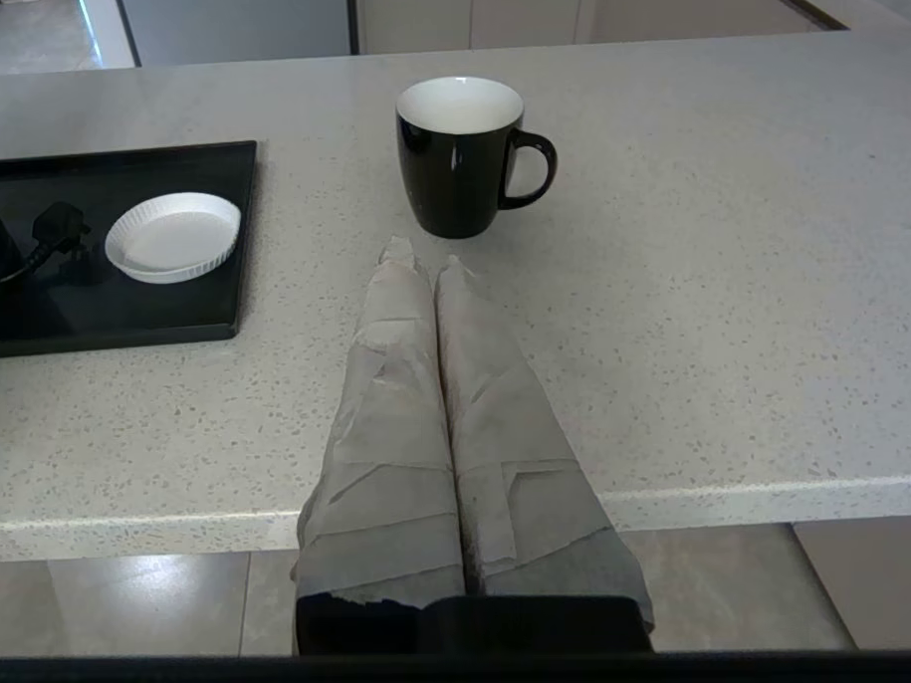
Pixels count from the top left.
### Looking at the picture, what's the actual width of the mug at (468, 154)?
The span of the mug at (468, 154) from edge to edge is 3.7 inches.

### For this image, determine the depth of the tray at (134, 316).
The tray at (134, 316) has a depth from the camera of 17.1 inches.

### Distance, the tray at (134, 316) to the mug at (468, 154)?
Taking depth into account, the tray at (134, 316) and the mug at (468, 154) are 9.7 inches apart.

